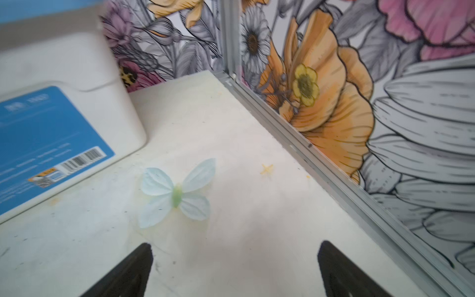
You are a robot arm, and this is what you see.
[request] how much further forward from fingertips to the shut blue lid at pixel 44,10
Give it in millimeters.
[reply] approx. 82 mm
[request] Where does the shut blue lid at pixel 44,10 sit laterally compared with the fingertips (millimeters)?
[reply] left: 132 mm
[request] I want to point straight at the shut blue lid at pixel 44,10. In my camera view, up or down?
[reply] up
